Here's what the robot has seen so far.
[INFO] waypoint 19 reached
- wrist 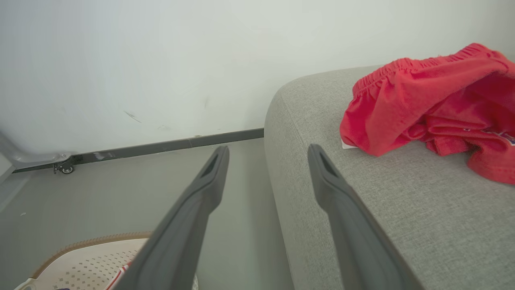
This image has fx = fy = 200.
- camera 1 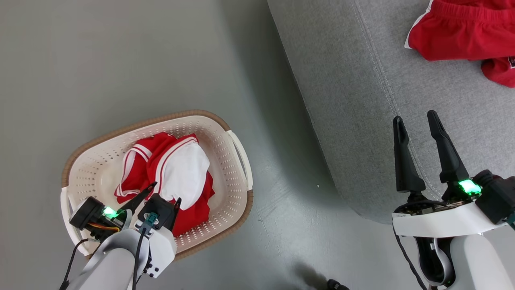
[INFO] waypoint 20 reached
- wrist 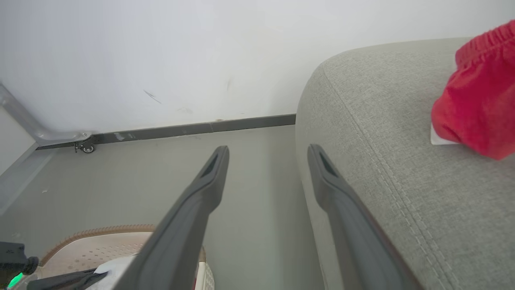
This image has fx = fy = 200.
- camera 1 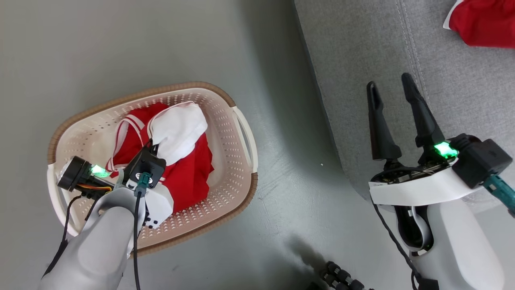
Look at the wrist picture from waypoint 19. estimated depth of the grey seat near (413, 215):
17 cm
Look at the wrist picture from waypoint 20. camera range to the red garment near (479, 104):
13 cm
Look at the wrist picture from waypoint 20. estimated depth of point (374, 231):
6 cm
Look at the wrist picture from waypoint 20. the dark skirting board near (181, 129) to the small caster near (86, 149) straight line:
38 cm
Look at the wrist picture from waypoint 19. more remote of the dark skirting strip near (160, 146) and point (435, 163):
the dark skirting strip near (160, 146)
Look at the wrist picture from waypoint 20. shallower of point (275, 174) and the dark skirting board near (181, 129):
point (275, 174)
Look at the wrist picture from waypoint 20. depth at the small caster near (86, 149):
77 cm
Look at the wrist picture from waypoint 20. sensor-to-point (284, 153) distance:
66 cm
